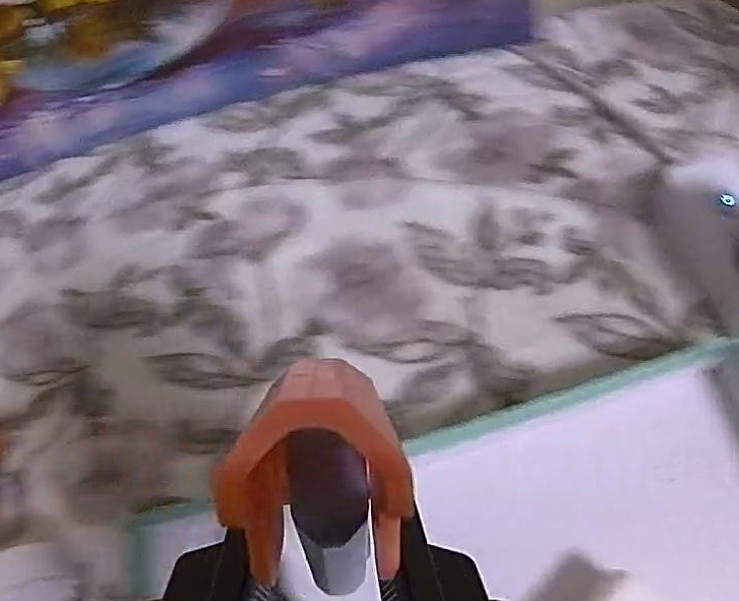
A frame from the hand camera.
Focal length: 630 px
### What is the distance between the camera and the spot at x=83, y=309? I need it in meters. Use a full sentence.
From the viewpoint of this photo, the spot at x=83, y=309 is 0.351 m away.

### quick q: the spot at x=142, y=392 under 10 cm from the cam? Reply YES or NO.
NO.

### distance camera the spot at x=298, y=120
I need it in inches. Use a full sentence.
In this image, the depth of the spot at x=298, y=120 is roughly 16.0 in.

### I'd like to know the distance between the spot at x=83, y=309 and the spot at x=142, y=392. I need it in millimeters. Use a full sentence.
Measured in 3D, the distance from the spot at x=83, y=309 to the spot at x=142, y=392 is 73 mm.

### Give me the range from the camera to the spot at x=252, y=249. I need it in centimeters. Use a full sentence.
The spot at x=252, y=249 appears at a camera distance of 35.6 cm.

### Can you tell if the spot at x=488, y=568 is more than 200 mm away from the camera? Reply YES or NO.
YES.

